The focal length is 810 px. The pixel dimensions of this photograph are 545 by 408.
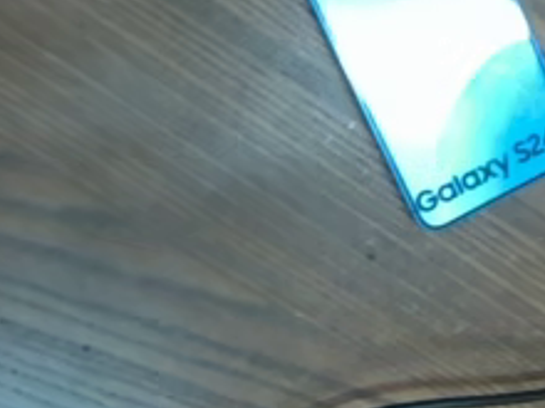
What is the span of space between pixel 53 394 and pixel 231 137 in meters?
0.124

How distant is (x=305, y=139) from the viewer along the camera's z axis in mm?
324

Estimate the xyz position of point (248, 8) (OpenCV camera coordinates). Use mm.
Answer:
(-9, -78, 314)

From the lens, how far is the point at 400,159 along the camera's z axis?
0.320m

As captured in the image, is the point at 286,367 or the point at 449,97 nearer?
the point at 449,97

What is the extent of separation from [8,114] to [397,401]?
0.196 m

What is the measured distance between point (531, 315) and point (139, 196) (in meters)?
0.171

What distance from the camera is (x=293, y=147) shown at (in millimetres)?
324

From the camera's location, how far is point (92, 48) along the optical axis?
312 mm

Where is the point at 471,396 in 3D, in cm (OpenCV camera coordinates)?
(8.3, 8.0, 33.8)

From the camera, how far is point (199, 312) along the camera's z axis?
332mm

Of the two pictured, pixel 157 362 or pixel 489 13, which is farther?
pixel 157 362

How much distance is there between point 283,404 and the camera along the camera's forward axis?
13.40 inches

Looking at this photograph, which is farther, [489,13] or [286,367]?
[286,367]

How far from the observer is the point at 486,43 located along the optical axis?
31.4cm

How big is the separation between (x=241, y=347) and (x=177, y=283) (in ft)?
0.123

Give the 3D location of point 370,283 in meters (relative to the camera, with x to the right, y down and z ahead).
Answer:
(0.041, 0.032, 0.335)

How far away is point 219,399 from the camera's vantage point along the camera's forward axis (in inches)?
13.31

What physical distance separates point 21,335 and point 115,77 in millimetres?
108

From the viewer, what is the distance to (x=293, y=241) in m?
0.330

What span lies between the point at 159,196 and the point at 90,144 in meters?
0.034
